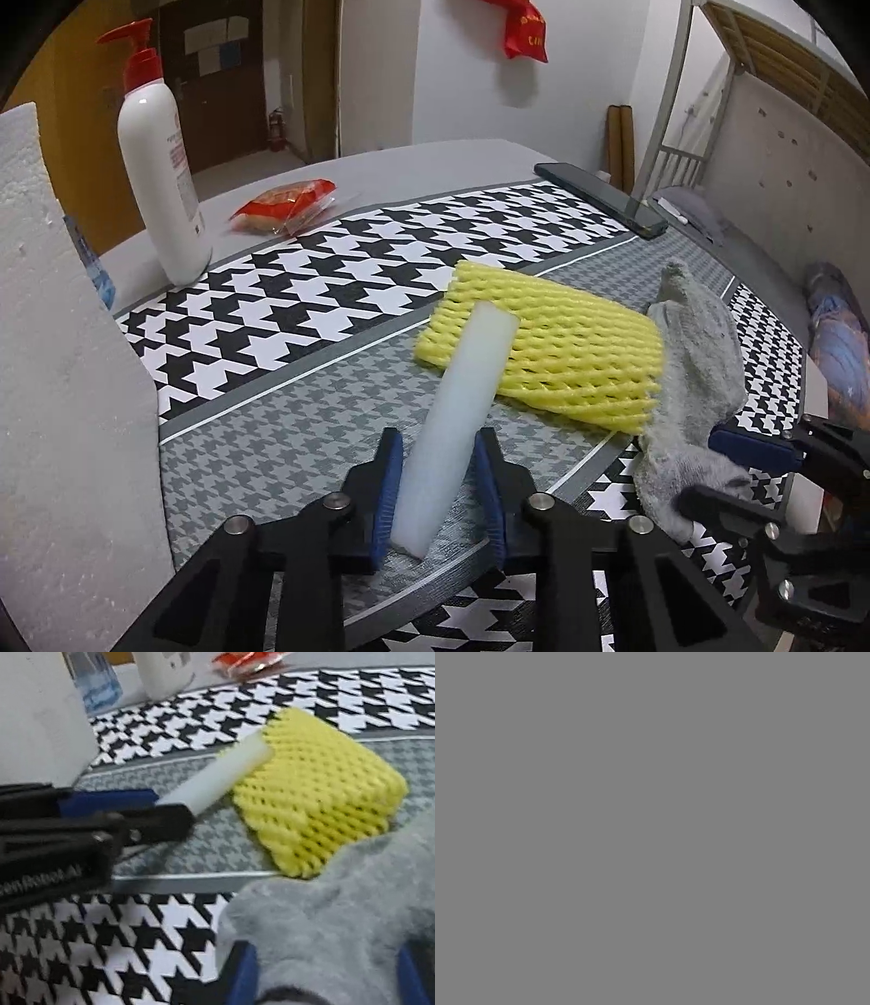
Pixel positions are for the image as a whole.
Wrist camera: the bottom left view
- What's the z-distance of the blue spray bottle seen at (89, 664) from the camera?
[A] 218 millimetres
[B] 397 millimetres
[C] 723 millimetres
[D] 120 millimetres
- B
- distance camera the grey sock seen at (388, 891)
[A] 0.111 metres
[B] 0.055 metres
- A
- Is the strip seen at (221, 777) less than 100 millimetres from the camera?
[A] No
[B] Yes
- A
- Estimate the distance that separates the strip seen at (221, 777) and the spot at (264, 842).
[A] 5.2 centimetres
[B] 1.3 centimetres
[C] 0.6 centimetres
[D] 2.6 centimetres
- A
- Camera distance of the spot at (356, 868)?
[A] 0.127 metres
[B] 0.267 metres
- A
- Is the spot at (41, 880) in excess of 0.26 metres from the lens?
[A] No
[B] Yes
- A
